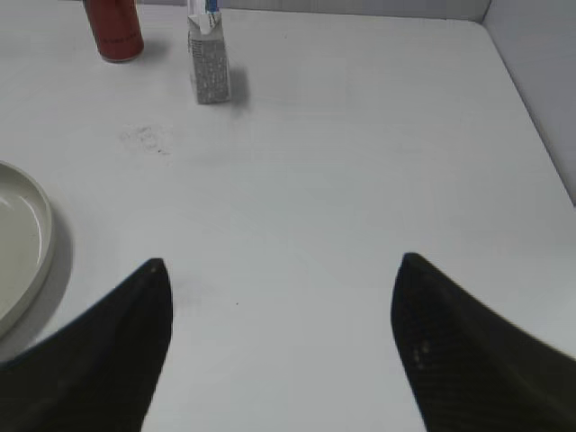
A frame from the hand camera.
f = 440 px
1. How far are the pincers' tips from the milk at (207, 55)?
Something like 16.7 inches.
